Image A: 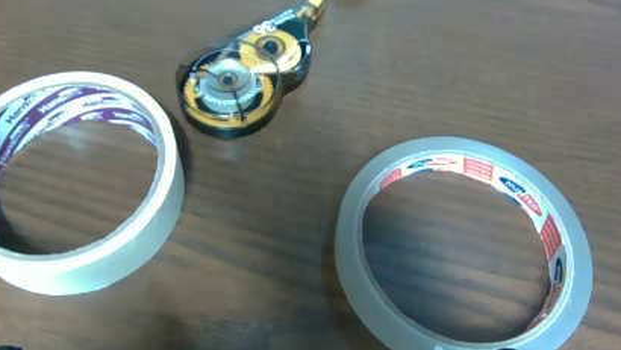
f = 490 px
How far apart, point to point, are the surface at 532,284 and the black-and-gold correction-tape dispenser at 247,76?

The distance is about 14.4 cm.

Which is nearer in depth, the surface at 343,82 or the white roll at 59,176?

The white roll at 59,176 is nearer.

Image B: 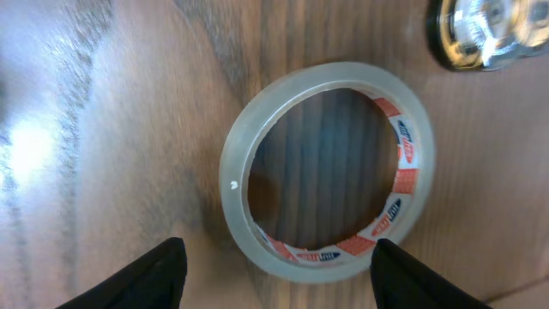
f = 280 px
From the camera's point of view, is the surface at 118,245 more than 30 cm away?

No.

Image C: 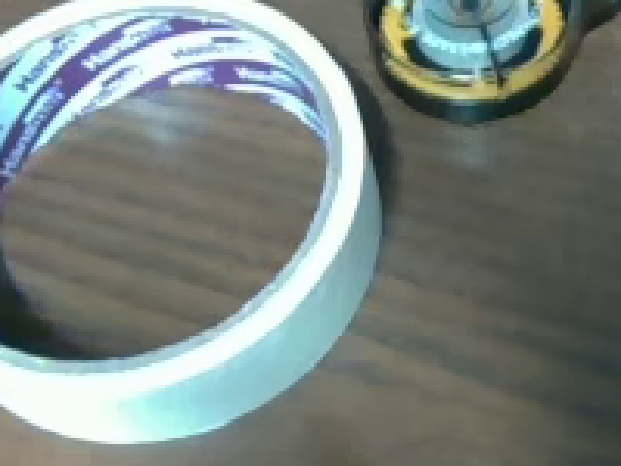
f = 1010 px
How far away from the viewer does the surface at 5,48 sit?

Its depth is about 22.1 cm.

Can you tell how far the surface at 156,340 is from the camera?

20.6 cm.

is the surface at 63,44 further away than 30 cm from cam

No.

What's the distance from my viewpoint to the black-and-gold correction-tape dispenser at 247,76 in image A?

About 22.2 cm from the camera.

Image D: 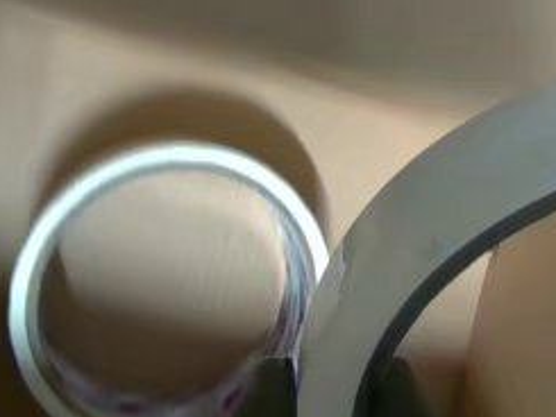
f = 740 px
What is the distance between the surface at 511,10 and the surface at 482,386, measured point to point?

Approximately 13.4 cm.

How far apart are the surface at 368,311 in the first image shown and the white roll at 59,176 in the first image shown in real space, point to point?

Close to 13.9 cm.

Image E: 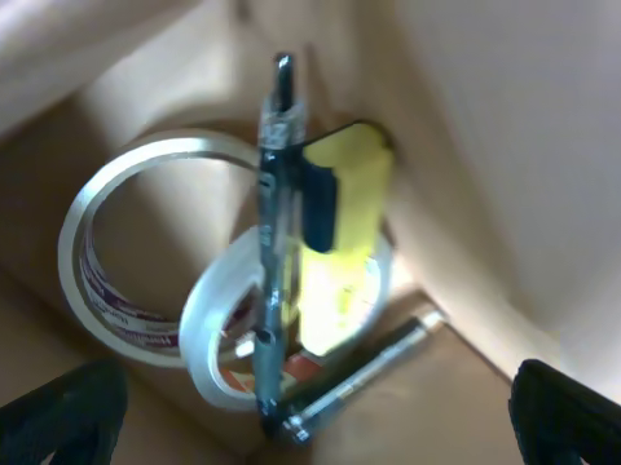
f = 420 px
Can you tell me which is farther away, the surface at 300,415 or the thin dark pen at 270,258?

The surface at 300,415 is farther.

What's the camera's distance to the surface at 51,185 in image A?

19.7 cm, roughly.

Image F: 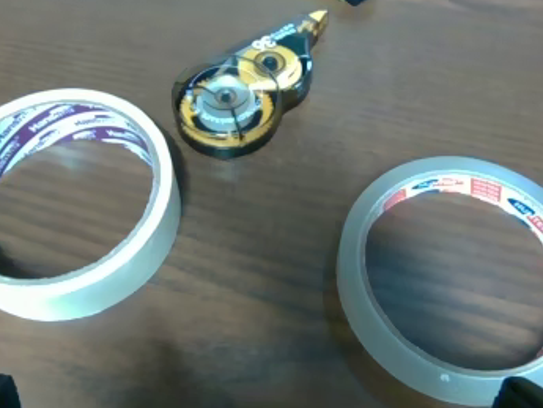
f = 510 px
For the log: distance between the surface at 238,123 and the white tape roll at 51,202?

Somewhere around 8.4 cm.

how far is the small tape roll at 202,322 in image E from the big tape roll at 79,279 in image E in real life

Looks like 4.7 cm.

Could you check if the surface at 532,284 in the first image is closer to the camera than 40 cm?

Yes.

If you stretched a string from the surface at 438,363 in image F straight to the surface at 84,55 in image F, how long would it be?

Around 20.9 cm, point to point.

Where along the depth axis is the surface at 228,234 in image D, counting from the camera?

Roughly 24.1 cm.

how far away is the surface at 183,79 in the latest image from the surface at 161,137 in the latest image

About 5.1 cm apart.

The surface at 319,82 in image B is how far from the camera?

10.3 cm or so.

